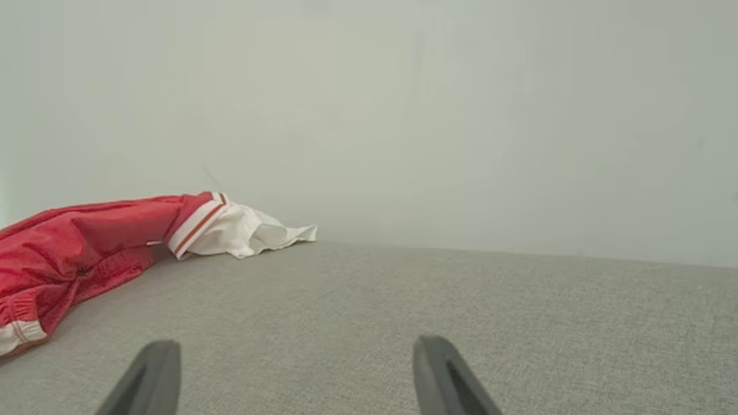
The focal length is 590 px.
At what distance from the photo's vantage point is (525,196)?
1.965ft

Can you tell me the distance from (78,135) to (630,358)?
87.3 cm

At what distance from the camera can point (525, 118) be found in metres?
0.58

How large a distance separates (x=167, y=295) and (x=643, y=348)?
33.8 centimetres

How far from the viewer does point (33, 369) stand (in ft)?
1.22

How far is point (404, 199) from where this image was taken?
66.4 centimetres

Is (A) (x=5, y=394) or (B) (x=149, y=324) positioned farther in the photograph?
(B) (x=149, y=324)

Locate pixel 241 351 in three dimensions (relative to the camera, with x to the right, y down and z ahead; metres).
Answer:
(-0.076, 0.085, 0.338)

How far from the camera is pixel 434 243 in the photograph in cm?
66.0

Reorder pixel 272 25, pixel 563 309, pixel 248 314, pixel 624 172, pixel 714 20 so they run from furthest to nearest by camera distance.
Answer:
pixel 272 25 → pixel 624 172 → pixel 714 20 → pixel 248 314 → pixel 563 309

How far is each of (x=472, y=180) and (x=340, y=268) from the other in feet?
0.74

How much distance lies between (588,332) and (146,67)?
68.1 cm

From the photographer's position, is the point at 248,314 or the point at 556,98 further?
the point at 556,98

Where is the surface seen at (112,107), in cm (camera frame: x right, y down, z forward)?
(-36.3, -14.1, 85.2)

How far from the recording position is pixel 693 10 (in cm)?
49.6

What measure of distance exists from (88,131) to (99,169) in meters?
0.06

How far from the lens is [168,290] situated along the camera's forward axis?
1.501 feet

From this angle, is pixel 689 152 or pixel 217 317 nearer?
pixel 217 317

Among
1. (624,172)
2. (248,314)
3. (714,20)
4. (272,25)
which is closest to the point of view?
(248,314)

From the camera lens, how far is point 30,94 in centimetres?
93.8

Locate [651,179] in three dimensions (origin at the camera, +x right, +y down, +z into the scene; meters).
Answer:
(0.244, -0.022, 0.540)

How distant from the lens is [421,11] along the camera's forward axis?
599 millimetres

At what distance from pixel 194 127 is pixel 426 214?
0.34 m
